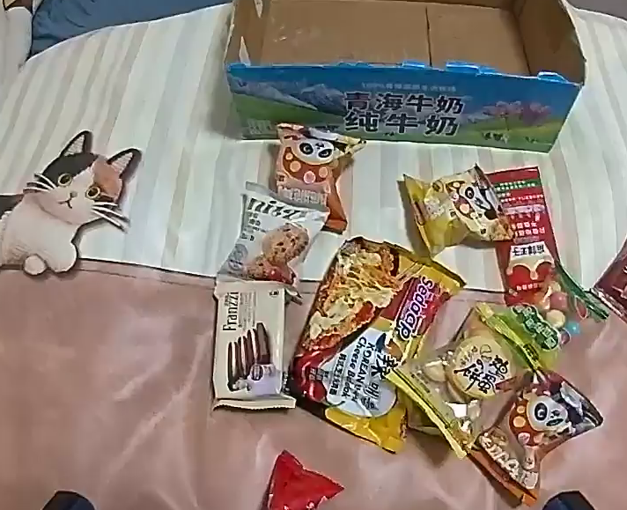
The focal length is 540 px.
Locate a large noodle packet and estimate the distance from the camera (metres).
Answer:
(370, 338), 0.465 metres

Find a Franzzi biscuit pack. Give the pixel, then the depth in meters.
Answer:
[251, 347], 0.472 meters

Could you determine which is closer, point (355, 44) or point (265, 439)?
point (265, 439)

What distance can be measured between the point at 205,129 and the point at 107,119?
0.377 ft

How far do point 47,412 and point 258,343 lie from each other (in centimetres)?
20.6

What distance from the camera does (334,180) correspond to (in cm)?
53.5

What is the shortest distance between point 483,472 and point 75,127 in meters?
0.551

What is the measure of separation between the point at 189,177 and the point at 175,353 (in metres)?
0.179

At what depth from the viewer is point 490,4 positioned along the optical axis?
0.635m

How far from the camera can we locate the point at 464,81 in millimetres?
465

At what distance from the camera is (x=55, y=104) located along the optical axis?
0.569 metres

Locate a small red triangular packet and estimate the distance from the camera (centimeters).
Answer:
(299, 488), 41.6 centimeters

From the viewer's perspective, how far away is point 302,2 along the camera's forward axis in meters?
0.665

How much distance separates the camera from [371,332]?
0.467 m

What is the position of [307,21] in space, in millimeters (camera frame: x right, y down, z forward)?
(-7, -302, 650)

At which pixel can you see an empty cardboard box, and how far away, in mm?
(401, 39), 631 mm

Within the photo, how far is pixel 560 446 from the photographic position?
43.1 cm

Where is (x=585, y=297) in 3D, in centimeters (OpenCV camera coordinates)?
(26.7, 3.4, 48.3)

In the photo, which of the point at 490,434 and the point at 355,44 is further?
the point at 355,44

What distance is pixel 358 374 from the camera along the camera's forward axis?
0.458m
